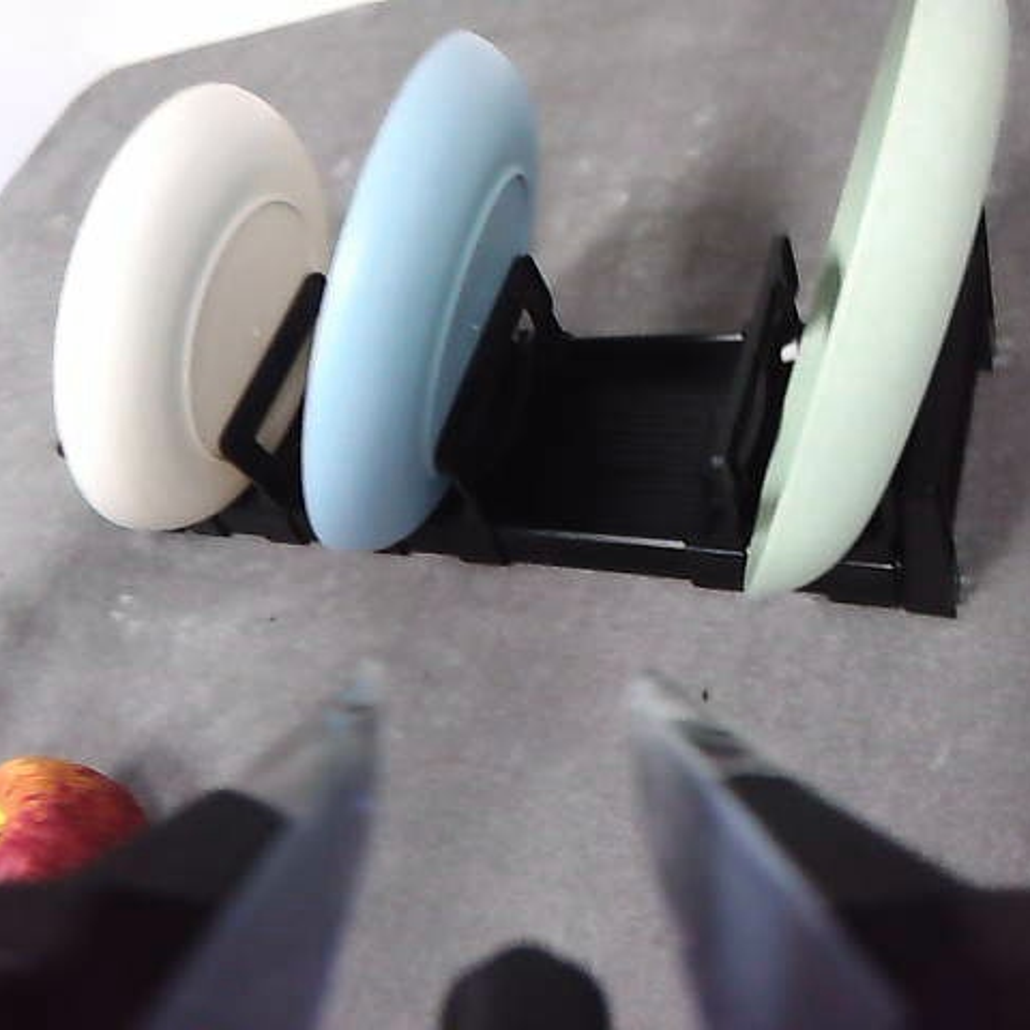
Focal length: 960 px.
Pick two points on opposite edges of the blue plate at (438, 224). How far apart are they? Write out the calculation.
Actual size: about 17.7 cm
Edges: (333, 545), (497, 52)
Apparent size = sqrt((497 - 333)^2 + (545 - 52)^2) = 520 px
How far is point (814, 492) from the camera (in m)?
0.238
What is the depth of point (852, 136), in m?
0.470
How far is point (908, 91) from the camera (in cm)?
20.4
